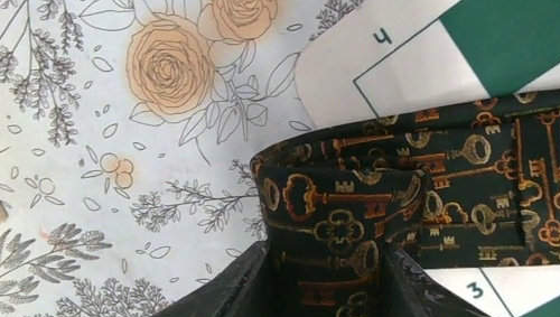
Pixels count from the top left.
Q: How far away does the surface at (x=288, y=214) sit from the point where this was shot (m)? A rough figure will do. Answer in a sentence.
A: Measured from the camera, the surface at (x=288, y=214) is 0.12m away.
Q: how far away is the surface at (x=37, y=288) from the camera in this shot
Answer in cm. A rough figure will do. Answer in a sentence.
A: The surface at (x=37, y=288) sits 25cm from the camera.
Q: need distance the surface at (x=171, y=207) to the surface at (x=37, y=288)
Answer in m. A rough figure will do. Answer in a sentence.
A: The actual distance between the surface at (x=171, y=207) and the surface at (x=37, y=288) is close to 0.09m.
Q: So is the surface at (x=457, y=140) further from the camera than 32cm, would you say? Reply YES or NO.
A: NO
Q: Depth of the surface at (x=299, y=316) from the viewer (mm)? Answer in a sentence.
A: The surface at (x=299, y=316) has a depth from the camera of 129mm.
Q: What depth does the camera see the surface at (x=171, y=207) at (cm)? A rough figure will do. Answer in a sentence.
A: The surface at (x=171, y=207) is at a depth of 22cm.
